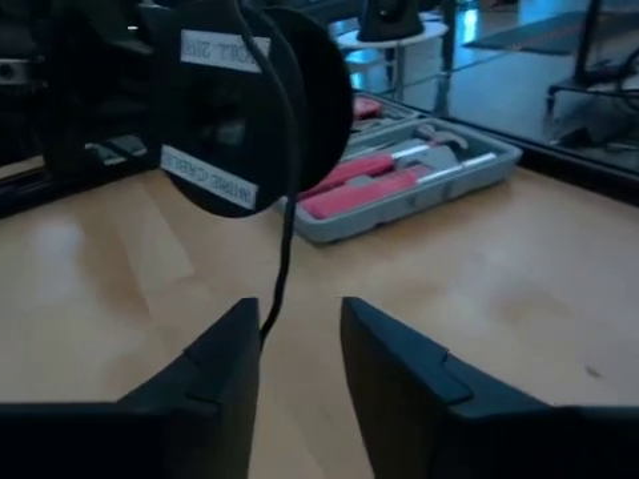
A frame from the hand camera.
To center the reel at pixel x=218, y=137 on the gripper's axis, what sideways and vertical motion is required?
left 2.4 cm, then up 3.8 cm
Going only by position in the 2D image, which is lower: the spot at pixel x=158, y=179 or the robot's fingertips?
the robot's fingertips
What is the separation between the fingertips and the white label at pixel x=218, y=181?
5.8 cm
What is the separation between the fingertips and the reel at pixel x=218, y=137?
6.5 cm
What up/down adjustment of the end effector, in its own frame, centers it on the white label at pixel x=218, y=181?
up 2.3 cm
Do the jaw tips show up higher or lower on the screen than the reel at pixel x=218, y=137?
lower
